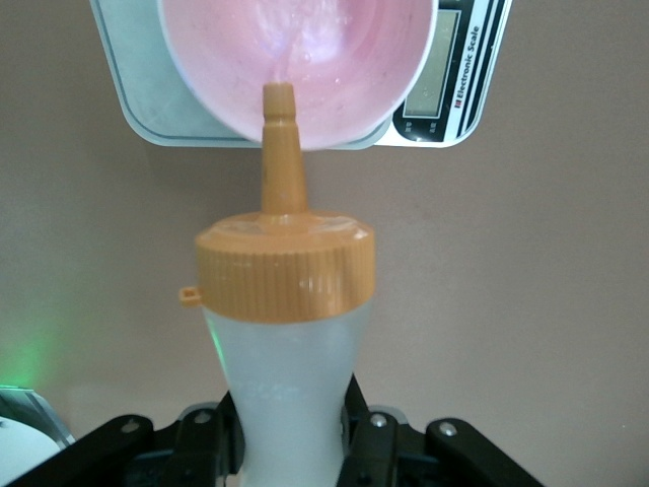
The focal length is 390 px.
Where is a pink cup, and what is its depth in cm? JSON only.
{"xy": [350, 55], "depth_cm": 16.9}
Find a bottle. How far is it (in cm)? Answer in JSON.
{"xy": [285, 289], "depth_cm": 10.0}
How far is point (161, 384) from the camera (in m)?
0.43
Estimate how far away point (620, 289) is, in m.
0.33
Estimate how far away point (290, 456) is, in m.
0.12
